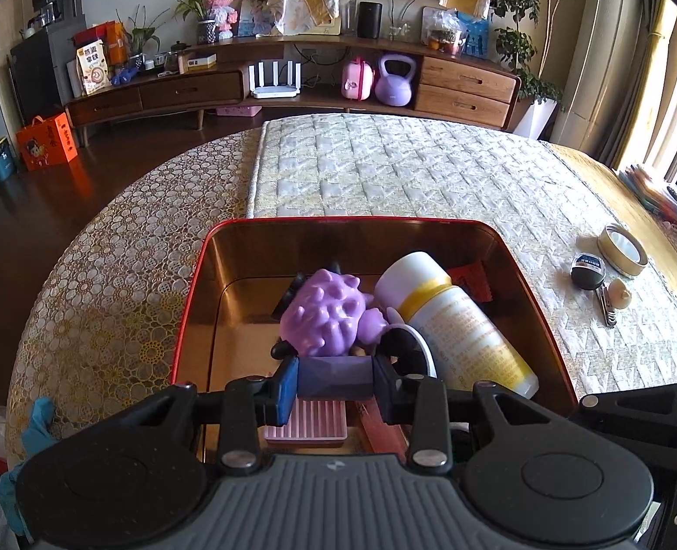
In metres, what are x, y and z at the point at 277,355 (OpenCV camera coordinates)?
(-0.031, 0.041, 0.162)

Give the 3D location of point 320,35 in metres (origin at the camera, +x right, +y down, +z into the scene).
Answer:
(-0.085, -1.211, 1.325)

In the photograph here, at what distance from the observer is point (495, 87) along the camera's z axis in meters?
1.288

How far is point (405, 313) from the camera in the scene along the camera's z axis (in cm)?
17.3

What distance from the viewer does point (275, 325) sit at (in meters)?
0.207

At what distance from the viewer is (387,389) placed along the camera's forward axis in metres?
0.105

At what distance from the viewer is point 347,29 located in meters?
1.357

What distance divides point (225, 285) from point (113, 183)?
1.420 metres

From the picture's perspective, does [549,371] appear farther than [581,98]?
No

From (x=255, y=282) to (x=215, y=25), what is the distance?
1.699 m

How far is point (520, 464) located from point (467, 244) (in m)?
0.175

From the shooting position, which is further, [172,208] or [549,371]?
[172,208]

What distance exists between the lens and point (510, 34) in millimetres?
1199

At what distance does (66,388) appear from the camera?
16.1 cm

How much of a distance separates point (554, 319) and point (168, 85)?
5.812 feet

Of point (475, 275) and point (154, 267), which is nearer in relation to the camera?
point (475, 275)

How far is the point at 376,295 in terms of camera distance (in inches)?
7.48

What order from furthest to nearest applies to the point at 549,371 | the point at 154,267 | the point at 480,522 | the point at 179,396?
1. the point at 154,267
2. the point at 549,371
3. the point at 179,396
4. the point at 480,522

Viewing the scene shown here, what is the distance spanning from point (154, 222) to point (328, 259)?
19.3 cm

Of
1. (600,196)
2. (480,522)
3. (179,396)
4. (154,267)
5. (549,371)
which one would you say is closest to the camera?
(480,522)

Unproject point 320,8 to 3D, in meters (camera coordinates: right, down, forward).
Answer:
(-0.084, -1.315, 1.207)

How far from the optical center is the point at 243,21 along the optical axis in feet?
4.254

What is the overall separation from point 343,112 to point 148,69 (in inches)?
45.53
